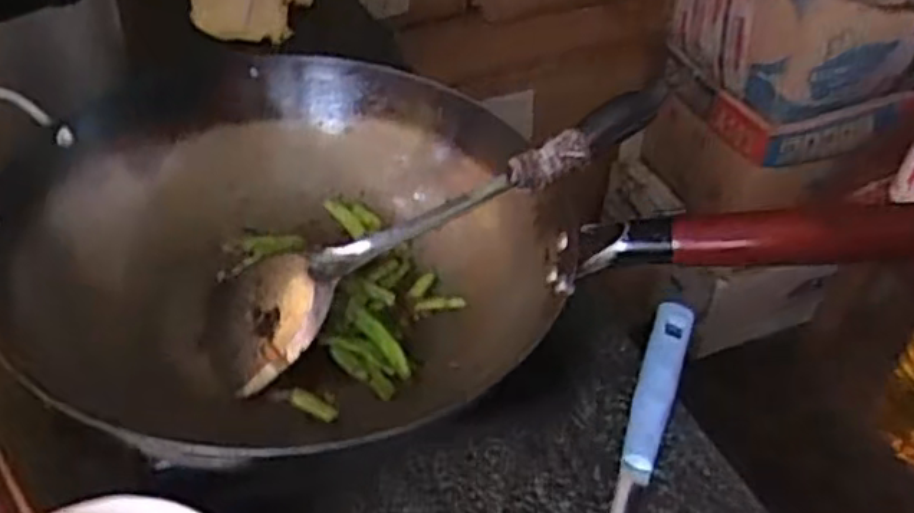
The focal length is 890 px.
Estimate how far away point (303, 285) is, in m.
0.544
